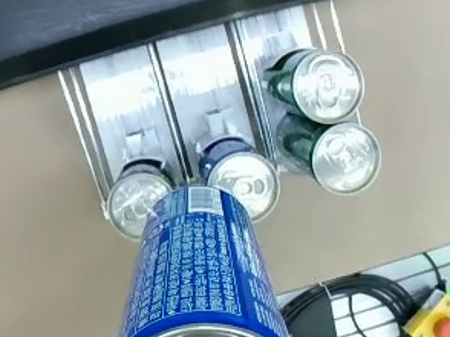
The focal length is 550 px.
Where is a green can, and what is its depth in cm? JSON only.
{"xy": [337, 153], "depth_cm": 38.0}
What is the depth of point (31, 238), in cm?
54.5
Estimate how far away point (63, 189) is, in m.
0.530
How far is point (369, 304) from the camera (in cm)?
73.3
